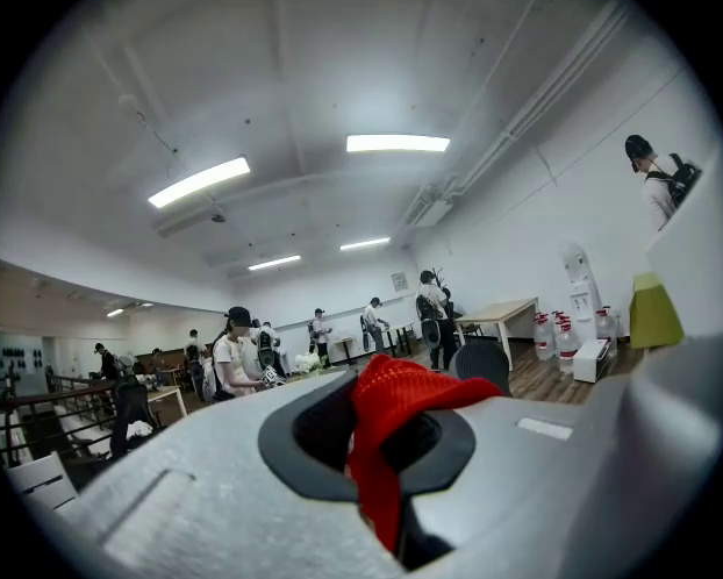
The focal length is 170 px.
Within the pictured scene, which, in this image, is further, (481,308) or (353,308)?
(353,308)

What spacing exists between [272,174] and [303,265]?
315.9cm

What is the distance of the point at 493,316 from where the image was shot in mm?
2048

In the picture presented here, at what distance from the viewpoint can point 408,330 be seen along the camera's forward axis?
5.311 meters

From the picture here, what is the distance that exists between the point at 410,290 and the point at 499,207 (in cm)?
375.3

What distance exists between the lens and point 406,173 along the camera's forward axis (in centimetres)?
297.8

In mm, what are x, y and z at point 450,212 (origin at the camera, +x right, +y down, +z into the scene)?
(2067, -1791, 3622)

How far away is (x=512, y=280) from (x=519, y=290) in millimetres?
205

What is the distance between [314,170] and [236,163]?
1.607m

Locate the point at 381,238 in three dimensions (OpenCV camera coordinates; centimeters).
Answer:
(51.0, -126.9, 427.2)

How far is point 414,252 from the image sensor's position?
5.779 meters

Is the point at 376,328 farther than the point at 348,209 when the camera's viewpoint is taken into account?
Yes

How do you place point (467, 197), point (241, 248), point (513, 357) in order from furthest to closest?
point (241, 248) > point (467, 197) > point (513, 357)

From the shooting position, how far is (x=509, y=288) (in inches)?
101.80

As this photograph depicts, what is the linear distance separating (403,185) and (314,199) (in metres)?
1.799

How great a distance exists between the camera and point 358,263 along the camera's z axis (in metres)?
5.620

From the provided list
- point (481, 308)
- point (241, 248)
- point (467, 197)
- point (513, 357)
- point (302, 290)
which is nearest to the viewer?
point (513, 357)

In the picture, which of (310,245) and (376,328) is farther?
(310,245)

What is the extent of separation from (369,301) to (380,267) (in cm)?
119.1

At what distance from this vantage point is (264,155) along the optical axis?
1976mm

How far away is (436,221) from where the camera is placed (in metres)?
3.942

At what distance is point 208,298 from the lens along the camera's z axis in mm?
3489

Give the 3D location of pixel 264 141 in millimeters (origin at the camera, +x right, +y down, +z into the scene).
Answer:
(-1321, -2024, 1765)
